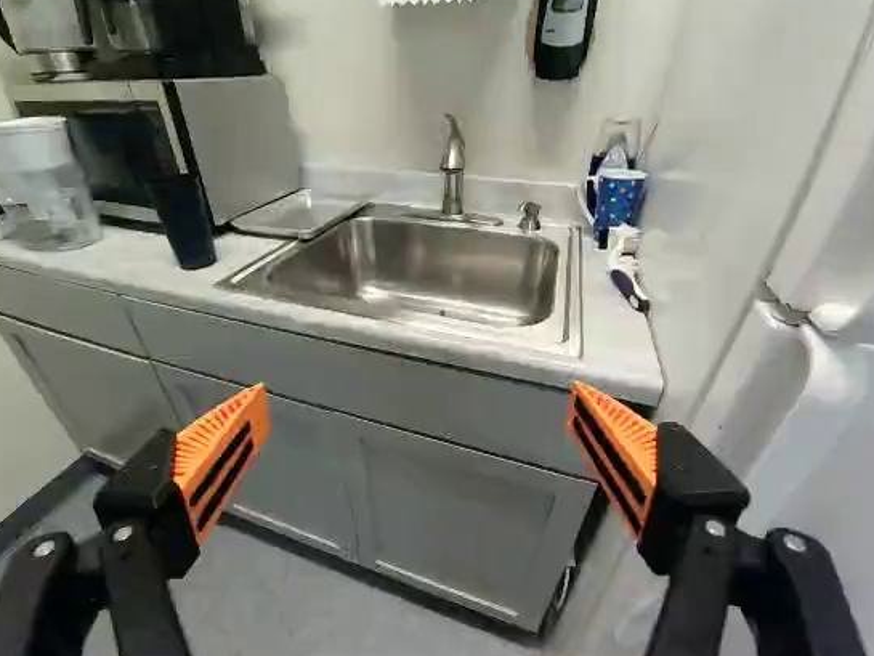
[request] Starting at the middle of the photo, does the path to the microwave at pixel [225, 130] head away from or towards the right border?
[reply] Away from.
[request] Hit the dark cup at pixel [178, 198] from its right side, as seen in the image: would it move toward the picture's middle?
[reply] No.
